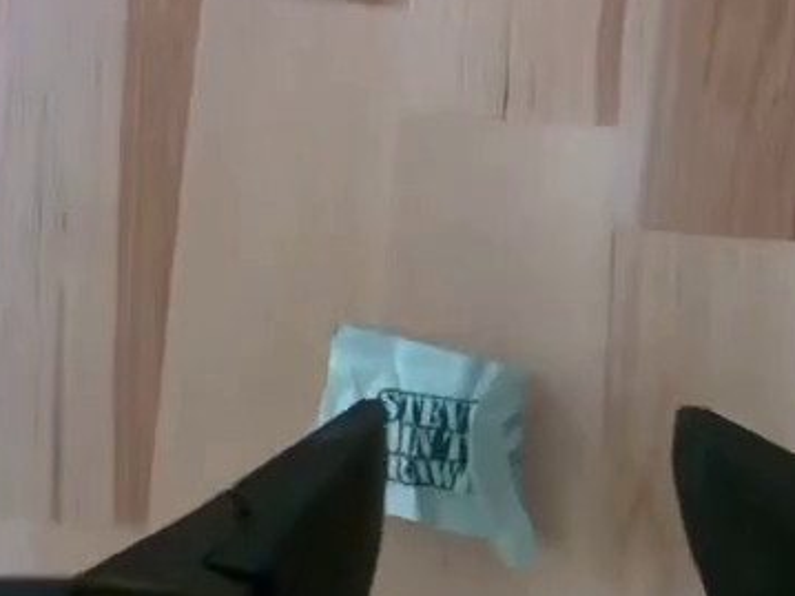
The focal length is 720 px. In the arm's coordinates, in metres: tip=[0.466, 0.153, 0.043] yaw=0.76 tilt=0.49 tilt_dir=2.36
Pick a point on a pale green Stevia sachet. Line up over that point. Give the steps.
Pale green Stevia sachet: pixel (450, 393)
Where the gripper would land: (530, 437)
Gap right in the picture ≈ -0.016 m
Gap up in the picture ≈ 0.010 m
Picture right, in the arm's axes = (cos(yaw), sin(yaw)) = (cos(0.76), sin(0.76)) = (0.725, 0.689)
Picture up, in the arm's axes = (-sin(yaw), cos(yaw)) = (-0.689, 0.725)
Move = gap right * picture right + gap up * picture up = -0.016 * (0.725, 0.689) + 0.010 * (-0.689, 0.725) = (-0.018, -0.004) m
New position = tip + move = (0.466, 0.153) + (-0.018, -0.004) = (0.448, 0.149) m
Distance to move = sqrt((-0.018)^2 + (-0.004)^2) = 0.018 m
Already lined up (within 0.02 m)? 0.018 < 0.02, so yes
